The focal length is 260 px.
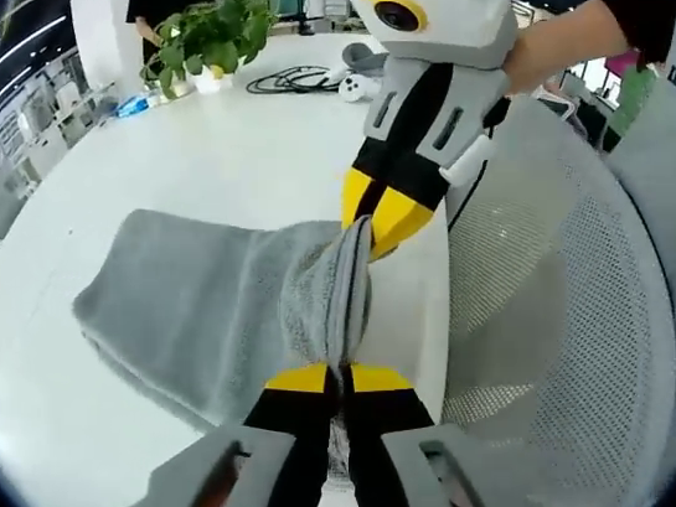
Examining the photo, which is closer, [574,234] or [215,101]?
[574,234]

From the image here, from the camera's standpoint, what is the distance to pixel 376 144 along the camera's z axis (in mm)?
149

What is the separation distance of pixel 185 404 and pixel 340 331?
0.525ft

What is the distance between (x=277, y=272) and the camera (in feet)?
0.770

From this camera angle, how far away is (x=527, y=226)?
0.196 m

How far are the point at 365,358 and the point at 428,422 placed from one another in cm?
14.8

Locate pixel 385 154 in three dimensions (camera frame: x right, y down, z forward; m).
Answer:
(0.027, -0.058, 0.145)

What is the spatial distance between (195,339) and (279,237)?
0.411ft

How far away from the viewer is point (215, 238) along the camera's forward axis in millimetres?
257

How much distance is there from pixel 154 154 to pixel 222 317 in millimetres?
405

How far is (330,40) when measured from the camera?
40.72 inches

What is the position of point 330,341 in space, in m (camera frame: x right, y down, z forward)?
(-0.004, 0.041, 0.117)

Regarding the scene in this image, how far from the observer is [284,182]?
32.9 cm

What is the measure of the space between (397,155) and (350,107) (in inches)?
15.74

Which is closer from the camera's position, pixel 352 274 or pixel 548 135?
pixel 352 274

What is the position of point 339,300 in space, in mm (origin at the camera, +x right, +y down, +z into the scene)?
(0, 23, 125)

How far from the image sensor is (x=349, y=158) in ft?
1.183

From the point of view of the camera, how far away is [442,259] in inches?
10.26

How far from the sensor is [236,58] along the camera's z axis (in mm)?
453

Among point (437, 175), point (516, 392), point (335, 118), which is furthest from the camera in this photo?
point (335, 118)

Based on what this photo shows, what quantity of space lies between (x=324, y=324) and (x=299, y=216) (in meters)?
0.191

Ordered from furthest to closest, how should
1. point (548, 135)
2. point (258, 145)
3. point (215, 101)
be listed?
point (215, 101), point (258, 145), point (548, 135)

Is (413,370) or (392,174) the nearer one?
(392,174)
